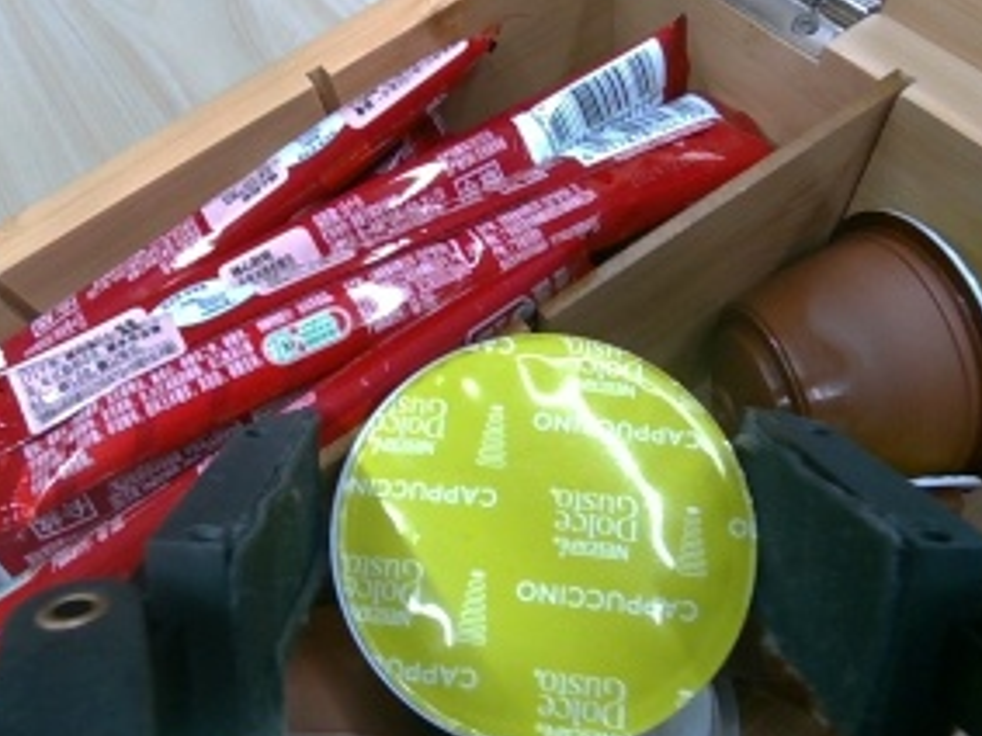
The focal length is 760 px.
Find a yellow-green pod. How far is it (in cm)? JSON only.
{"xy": [543, 543], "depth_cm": 8.0}
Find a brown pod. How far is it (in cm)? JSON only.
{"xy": [872, 348], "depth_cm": 11.8}
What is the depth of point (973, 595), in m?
0.06
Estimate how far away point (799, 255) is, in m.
0.14
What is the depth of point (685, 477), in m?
0.08
